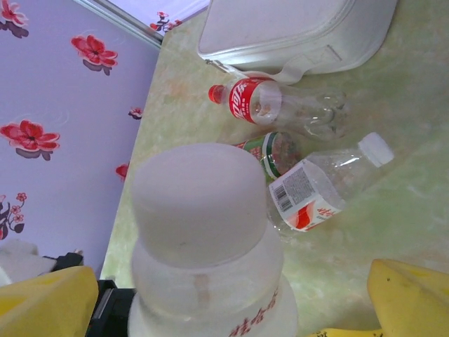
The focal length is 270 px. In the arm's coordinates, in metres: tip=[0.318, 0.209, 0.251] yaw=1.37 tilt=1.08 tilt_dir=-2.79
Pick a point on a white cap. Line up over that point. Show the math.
White cap: at (373, 147)
Spot straight below the gripper: (414, 278)
Gap right in the picture ≈ 0.007 m (measured in the arm's xy plane; from this camera angle, the point appears left of the landing spot)
Gap up in the picture ≈ 0.114 m
Picture right, in the arm's axes = (cos(yaw), sin(yaw)) = (cos(1.37), sin(1.37)) = (0.199, 0.980)
Picture up, in the arm's axes = (-sin(yaw), cos(yaw)) = (-0.980, 0.199)
Move = gap right × picture right + gap up × picture up = 0.007 × (0.199, 0.980) + 0.114 × (-0.980, 0.199) = (-0.110, 0.030) m
New position = tip + move = (0.318, 0.209) + (-0.110, 0.030) = (0.208, 0.239) m
Distance to move = √((-0.110)² + 0.030²) = 0.114 m
Lined up already (within 0.02 m)? 0.114 ≥ 0.02, so no
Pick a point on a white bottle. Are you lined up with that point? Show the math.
White bottle: at (313, 191)
Spot straight below the gripper: (414, 278)
Gap right in the picture ≈ -0.050 m
Gap up in the picture ≈ 0.083 m
Picture right, in the arm's axes = (cos(yaw), sin(yaw)) = (cos(1.37), sin(1.37)) = (0.199, 0.980)
Picture up, in the arm's axes = (-sin(yaw), cos(yaw)) = (-0.980, 0.199)
Move = gap right × picture right + gap up × picture up = -0.050 × (0.199, 0.980) + 0.083 × (-0.980, 0.199) = (-0.091, -0.032) m
New position = tip + move = (0.318, 0.209) + (-0.091, -0.032) = (0.227, 0.177) m
Distance to move = √((-0.091)² + (-0.032)²) = 0.096 m
Lined up (within 0.02 m)? 0.096 ≥ 0.02, so no
